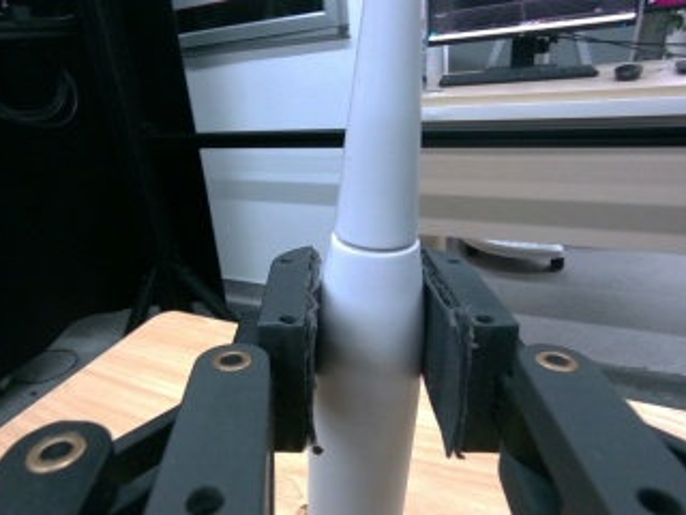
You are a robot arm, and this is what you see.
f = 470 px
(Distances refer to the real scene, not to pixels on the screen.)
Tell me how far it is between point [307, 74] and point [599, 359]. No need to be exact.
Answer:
115cm
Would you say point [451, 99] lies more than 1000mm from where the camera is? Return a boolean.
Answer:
true
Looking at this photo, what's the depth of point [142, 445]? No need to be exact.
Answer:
6cm
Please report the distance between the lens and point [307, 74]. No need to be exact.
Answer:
132cm
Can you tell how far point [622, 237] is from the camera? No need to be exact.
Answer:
125cm
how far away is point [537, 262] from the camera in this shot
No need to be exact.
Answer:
188cm
